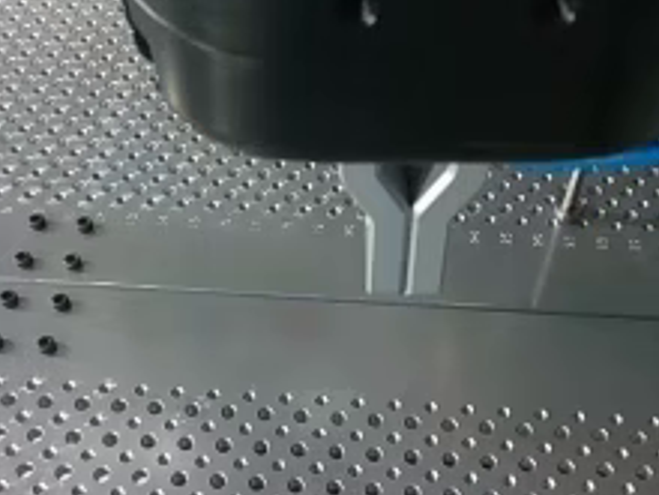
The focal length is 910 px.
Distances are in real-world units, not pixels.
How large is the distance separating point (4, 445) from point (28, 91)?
283mm

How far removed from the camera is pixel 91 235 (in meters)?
0.573

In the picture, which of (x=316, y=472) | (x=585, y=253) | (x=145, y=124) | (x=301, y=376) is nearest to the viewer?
(x=316, y=472)

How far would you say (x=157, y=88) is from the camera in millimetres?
663

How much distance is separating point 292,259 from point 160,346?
9.8 centimetres

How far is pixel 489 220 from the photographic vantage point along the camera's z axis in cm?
58.7

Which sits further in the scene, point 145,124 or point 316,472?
point 145,124

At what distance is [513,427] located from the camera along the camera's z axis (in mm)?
492

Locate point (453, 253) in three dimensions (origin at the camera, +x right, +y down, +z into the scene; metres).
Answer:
(0.078, 0.004, 0.568)

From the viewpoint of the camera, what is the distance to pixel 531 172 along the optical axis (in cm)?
61.2

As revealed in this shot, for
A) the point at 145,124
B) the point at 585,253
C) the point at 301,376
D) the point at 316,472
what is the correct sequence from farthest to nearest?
the point at 145,124 > the point at 585,253 > the point at 301,376 > the point at 316,472

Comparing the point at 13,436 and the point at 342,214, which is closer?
the point at 13,436

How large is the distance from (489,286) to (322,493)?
167 millimetres

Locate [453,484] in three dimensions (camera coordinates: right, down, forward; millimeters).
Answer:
(64, 122, 470)

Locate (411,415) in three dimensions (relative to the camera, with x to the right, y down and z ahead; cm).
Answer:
(4.5, 9.1, 49.5)

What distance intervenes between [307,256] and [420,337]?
3.53 inches

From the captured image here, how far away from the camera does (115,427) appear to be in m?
0.489

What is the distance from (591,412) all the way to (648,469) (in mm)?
41

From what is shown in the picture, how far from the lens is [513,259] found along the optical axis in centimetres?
56.6

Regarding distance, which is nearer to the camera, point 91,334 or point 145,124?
point 91,334

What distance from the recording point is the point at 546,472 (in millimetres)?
475

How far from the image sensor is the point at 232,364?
0.514 meters

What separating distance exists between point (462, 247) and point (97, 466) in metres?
0.253
